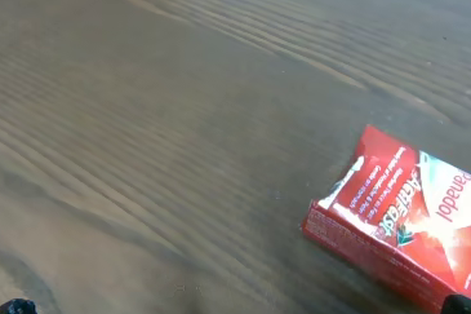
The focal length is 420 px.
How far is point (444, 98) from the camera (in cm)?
30.3
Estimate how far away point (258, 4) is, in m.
0.377
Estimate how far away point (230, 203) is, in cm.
24.8
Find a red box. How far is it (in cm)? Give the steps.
Pixel: (408, 217)
Edge pixels: (377, 278), (437, 159)
Apparent size = √((437 - 377)² + (278 - 159)²) = 133 px
True size ≈ 6.9 cm
Distance = focal length × true size / apparent size = 420 × 6.9 / 133 = 21.8 cm
